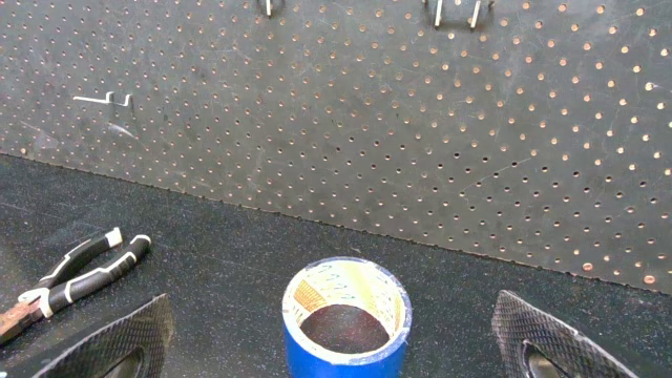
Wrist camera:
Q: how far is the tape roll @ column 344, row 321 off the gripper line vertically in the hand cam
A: down 15.4 cm
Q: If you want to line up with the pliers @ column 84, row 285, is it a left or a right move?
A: left
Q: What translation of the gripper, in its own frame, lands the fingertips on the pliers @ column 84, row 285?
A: left 21.3 cm, down 13.1 cm, forward 13.9 cm
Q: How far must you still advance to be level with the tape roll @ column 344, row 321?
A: 12.5 cm
